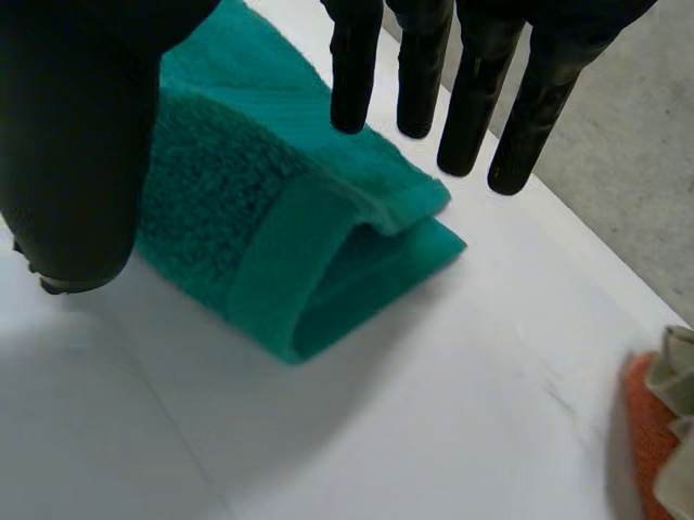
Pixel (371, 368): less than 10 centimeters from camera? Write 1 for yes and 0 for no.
0
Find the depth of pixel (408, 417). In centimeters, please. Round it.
14 centimeters
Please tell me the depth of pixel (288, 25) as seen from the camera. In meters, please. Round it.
0.35 meters
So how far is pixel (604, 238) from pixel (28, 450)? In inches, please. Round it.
23 inches
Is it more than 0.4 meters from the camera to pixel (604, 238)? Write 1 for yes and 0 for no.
1
